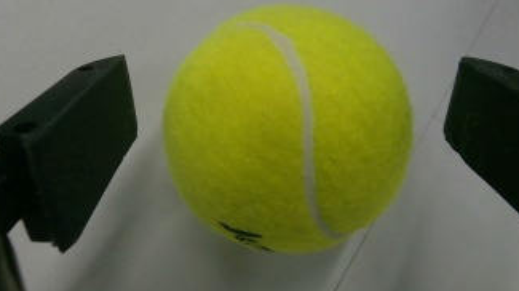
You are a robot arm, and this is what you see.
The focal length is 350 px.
the tennis ball width (real) = 0.06 m
